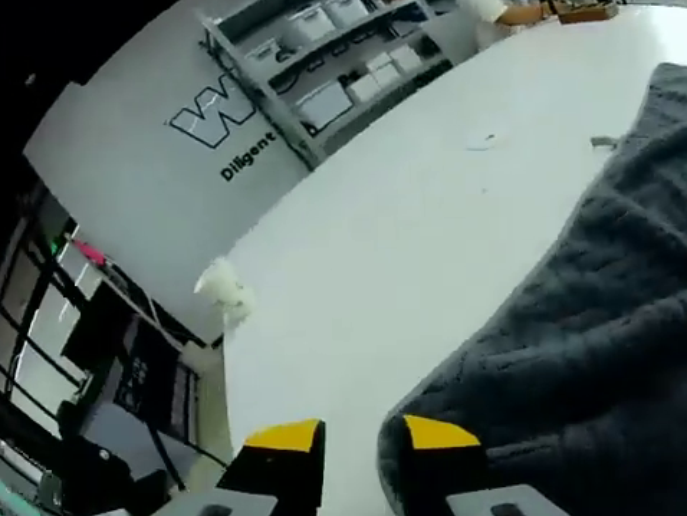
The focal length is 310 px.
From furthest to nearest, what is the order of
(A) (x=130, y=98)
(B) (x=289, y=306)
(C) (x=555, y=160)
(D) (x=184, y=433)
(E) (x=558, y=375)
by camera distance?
1. (A) (x=130, y=98)
2. (D) (x=184, y=433)
3. (B) (x=289, y=306)
4. (C) (x=555, y=160)
5. (E) (x=558, y=375)

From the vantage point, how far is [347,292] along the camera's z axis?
1.053 ft

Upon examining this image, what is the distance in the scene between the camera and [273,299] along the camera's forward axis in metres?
0.428

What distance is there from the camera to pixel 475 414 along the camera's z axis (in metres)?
0.133

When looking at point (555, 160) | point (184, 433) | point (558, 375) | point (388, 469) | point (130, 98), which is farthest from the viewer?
point (130, 98)

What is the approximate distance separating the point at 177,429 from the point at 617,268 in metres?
2.157

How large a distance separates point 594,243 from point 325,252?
1.091ft

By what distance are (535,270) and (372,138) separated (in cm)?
67.0

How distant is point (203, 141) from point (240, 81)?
0.576 m

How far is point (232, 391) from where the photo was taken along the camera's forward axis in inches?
12.77

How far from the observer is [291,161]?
8.058ft

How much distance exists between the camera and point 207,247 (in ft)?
7.635

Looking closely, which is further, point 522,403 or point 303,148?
point 303,148

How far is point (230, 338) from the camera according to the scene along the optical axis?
0.431 m

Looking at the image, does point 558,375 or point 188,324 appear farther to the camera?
point 188,324

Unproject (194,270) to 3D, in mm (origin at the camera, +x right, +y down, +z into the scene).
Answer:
(-1222, 84, 2294)

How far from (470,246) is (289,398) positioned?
214mm

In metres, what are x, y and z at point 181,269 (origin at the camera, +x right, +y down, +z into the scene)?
(-1.315, 0.068, 2.233)

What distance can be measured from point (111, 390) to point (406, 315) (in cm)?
180.8

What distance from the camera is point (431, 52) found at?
233.9 centimetres

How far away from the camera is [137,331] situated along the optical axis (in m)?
1.896

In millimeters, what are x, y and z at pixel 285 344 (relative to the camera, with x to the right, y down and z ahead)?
(-65, 95, 325)

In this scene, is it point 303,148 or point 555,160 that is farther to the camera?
point 303,148
